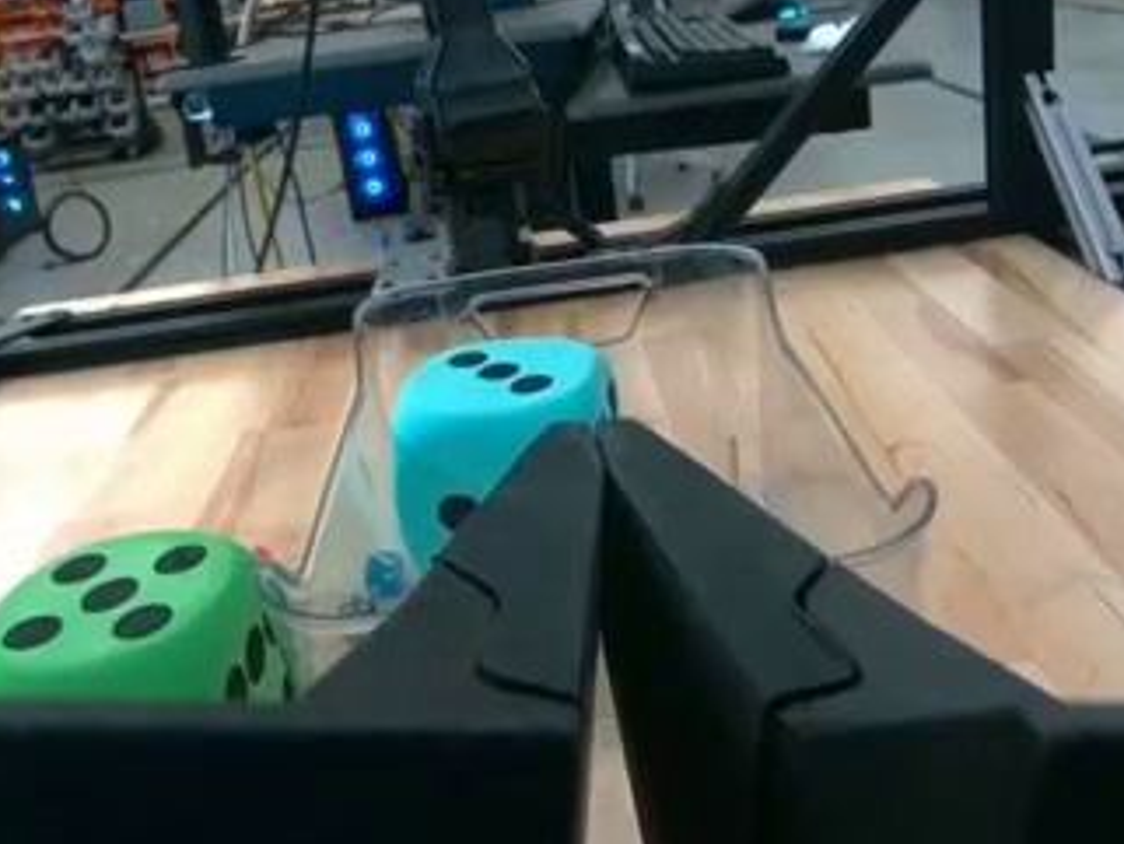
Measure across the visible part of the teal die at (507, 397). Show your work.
Physical span ≈ 9.2 cm
Edge pixels: (392, 490), (575, 343)
Apparent span = √((575 - 392)² + (490 - 343)²) = 235 px
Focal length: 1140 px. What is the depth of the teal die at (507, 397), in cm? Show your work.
Depth = focal length × physical span / apparent span = 1140 × 9.2 / 235 = 44.6 cm
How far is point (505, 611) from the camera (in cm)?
6.8
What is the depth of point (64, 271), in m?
4.354
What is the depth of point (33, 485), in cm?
60.8
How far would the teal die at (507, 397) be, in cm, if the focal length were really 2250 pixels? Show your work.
Depth = focal length × physical span / apparent span = 2250 × 9.2 / 235 = 88.1 cm
